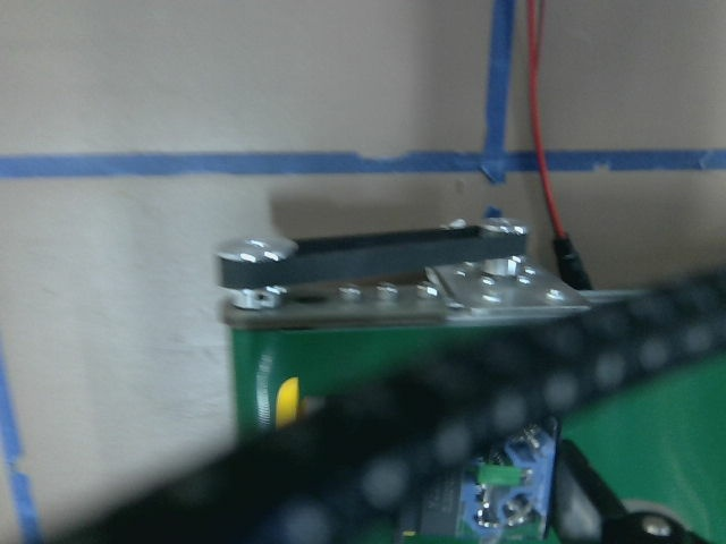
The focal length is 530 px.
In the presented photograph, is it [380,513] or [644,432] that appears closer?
[380,513]

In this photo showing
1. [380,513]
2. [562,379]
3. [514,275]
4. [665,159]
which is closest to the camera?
[380,513]

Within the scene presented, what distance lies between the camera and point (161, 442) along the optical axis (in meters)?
0.28

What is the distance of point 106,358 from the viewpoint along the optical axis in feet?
0.85

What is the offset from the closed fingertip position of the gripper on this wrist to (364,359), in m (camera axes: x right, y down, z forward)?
(-0.013, -0.027, 0.029)

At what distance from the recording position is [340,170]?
0.24 m

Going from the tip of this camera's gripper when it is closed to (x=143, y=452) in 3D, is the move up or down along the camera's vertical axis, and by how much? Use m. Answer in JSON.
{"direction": "down", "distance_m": 0.036}

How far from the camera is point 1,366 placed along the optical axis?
0.837 ft

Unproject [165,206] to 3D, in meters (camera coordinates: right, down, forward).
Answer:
(-0.091, -0.031, 0.238)

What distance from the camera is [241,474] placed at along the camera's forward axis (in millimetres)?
122

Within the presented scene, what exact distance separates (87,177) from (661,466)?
27.0cm

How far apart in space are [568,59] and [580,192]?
60 mm

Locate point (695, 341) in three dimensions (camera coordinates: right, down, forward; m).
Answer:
(0.103, 0.021, 0.163)

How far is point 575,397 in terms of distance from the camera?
14.6cm

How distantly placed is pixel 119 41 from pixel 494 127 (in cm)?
16.4

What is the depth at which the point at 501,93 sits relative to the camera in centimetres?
23.5

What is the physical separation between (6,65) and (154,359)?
0.470 feet

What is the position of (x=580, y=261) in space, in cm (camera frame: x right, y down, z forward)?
(10.5, -0.6, 25.8)

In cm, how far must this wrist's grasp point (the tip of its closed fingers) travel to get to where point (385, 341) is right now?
4.4

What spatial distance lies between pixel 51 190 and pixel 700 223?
30.8cm

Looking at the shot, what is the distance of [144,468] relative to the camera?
10.97 inches

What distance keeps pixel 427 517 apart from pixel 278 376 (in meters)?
0.08

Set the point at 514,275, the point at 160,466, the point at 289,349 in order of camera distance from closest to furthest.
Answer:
the point at 289,349, the point at 514,275, the point at 160,466

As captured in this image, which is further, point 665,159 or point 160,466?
point 160,466

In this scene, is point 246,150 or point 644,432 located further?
point 246,150

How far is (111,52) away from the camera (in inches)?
8.56

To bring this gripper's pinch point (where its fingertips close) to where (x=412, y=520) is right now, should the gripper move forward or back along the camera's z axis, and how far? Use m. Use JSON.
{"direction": "back", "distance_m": 0.038}
